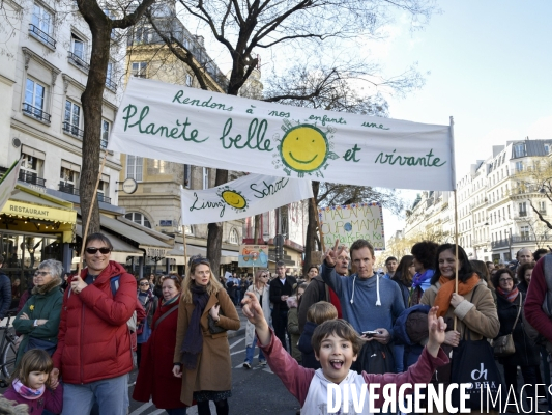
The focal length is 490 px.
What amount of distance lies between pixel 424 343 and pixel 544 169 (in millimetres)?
39493

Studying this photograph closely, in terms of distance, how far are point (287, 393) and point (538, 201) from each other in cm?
8032

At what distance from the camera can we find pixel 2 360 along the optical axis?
7332 mm

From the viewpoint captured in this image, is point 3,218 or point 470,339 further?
point 3,218

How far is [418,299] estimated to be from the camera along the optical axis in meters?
4.65

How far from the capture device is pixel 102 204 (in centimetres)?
2128

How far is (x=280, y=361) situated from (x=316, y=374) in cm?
21

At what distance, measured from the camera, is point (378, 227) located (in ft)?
35.9

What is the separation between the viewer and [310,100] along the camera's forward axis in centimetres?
1685

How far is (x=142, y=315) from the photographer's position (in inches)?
248

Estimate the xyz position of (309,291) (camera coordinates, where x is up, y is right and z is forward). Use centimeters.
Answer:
(-76, 30, 448)

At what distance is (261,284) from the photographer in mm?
10133

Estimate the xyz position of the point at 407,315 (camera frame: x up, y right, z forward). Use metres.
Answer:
(-0.80, 0.97, 3.63)

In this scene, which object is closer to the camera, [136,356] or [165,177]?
[136,356]

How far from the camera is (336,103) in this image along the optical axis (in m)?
17.4

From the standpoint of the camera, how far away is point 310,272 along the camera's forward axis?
352 inches

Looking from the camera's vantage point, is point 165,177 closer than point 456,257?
No

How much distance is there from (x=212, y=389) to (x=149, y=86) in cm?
284

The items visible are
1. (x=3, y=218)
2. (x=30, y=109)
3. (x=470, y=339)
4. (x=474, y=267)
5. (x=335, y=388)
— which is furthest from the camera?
(x=30, y=109)

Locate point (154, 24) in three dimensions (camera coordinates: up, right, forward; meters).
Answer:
(4.98, -3.30, 13.52)

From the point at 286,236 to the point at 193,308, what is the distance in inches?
2021

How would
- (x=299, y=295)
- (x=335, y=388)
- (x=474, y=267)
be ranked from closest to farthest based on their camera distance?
1. (x=335, y=388)
2. (x=474, y=267)
3. (x=299, y=295)

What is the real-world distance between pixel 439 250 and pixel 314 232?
20.3 meters
